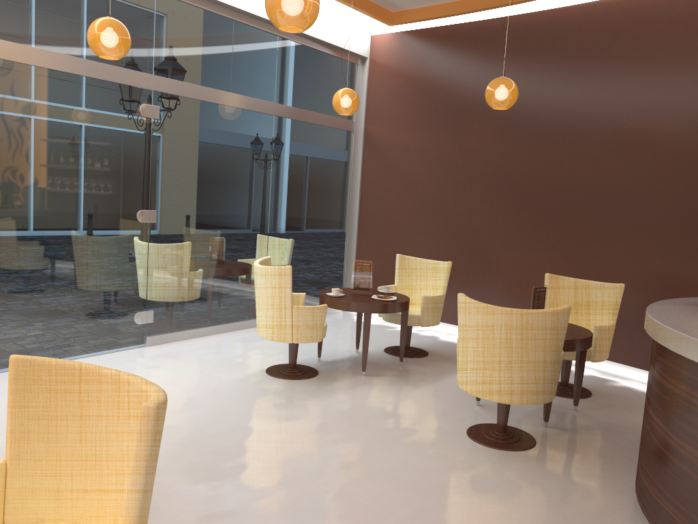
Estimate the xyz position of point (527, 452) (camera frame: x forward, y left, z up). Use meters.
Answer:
(4.03, -1.19, -1.27)

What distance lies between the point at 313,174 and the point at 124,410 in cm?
598

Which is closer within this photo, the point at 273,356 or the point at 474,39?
the point at 273,356

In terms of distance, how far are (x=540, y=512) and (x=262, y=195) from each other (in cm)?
481

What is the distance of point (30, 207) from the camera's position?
16.3ft

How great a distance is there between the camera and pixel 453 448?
402cm

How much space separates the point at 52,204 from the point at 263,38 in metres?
3.04

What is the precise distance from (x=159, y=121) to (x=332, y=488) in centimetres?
401

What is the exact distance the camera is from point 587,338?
179 inches

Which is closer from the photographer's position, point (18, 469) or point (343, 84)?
point (18, 469)

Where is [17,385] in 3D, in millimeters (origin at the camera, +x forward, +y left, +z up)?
(2012, 1104, -412)

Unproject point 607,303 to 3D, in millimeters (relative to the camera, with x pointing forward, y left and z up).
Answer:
(5444, -2330, -378)

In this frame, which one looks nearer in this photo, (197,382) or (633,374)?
(197,382)

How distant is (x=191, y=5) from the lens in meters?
5.99

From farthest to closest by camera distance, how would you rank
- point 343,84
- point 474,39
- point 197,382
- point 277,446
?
1. point 343,84
2. point 474,39
3. point 197,382
4. point 277,446

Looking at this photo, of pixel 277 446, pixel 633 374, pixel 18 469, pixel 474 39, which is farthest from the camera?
pixel 474 39

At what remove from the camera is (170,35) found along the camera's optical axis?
5.83 meters

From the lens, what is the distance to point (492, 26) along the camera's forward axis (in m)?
7.11

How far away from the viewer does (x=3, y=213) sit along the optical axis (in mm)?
4825

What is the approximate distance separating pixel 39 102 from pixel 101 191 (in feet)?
2.94

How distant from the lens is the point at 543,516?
3.21m

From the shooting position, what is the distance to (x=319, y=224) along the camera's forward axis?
793cm

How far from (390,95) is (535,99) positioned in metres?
2.03
